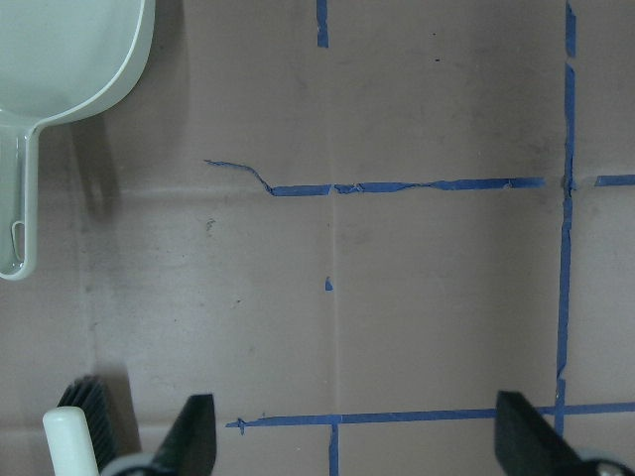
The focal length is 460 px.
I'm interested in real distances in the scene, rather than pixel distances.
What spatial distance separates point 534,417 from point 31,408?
1.714ft

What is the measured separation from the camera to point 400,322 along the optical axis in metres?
0.47

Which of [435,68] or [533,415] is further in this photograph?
[435,68]

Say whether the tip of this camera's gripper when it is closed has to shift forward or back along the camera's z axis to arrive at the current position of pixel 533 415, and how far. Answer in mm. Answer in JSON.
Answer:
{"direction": "back", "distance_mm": 33}

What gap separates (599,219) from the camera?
1.514 ft

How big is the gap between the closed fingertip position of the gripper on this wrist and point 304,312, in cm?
31.2

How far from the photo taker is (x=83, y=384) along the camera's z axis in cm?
47.0

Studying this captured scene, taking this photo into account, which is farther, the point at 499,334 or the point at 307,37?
the point at 499,334

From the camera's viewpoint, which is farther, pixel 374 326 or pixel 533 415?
pixel 374 326

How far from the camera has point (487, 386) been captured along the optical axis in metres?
0.48

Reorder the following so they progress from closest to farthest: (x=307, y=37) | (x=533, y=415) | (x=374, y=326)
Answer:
(x=533, y=415) < (x=307, y=37) < (x=374, y=326)

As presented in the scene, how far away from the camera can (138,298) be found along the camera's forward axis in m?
0.47

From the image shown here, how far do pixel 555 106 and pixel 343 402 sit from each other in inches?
14.29

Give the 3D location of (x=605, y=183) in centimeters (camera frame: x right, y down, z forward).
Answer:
(28.4, -5.4, 45.7)

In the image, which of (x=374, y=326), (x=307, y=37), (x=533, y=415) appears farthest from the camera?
(x=374, y=326)

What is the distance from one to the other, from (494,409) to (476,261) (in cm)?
16.0

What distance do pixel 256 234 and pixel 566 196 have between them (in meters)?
0.31

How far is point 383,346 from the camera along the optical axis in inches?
18.73

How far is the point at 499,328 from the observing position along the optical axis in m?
0.47

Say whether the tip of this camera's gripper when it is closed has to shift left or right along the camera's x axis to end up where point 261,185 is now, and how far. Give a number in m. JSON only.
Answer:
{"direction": "left", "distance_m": 0.069}

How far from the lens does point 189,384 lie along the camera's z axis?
0.48 metres

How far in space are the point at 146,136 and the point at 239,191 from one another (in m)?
0.10

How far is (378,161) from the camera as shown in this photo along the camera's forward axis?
451 millimetres

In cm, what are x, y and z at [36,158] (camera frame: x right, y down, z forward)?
(-23.8, -6.7, 38.7)

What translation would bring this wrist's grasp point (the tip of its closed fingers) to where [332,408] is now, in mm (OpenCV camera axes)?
(2, 121, 323)

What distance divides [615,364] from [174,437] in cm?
50.8

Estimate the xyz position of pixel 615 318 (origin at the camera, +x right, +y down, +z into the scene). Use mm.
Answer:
(305, 83, 474)
